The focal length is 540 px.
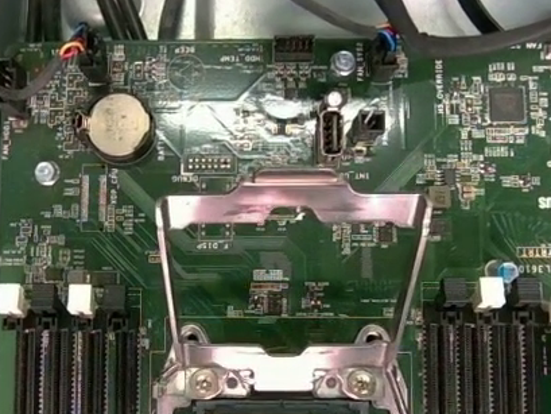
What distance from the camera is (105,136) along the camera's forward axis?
0.541 ft

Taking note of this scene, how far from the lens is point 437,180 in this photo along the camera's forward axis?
6.77 inches

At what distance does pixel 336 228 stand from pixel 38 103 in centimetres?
10.3

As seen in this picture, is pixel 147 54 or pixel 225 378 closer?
pixel 225 378

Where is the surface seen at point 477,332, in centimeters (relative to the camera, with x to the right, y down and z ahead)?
(6.0, 3.7, 16.0)

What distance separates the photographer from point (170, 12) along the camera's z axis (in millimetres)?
194

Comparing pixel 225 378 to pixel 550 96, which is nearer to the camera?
pixel 225 378

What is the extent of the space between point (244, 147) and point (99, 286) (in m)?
0.06

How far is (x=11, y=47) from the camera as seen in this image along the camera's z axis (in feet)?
0.57

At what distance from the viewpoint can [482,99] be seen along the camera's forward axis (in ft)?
0.58

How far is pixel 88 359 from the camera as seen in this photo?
15.4 cm

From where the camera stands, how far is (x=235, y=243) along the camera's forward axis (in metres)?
0.17

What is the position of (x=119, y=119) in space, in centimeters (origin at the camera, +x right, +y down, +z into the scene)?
(-4.9, -2.7, 16.6)

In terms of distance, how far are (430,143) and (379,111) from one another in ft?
0.07

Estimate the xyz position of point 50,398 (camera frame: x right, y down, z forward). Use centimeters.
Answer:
(-6.8, 5.8, 15.2)

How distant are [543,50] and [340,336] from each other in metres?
0.11

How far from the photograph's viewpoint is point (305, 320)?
0.534ft

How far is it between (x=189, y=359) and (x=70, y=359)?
36 mm

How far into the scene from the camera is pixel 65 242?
0.537 feet

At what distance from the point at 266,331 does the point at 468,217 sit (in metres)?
0.07
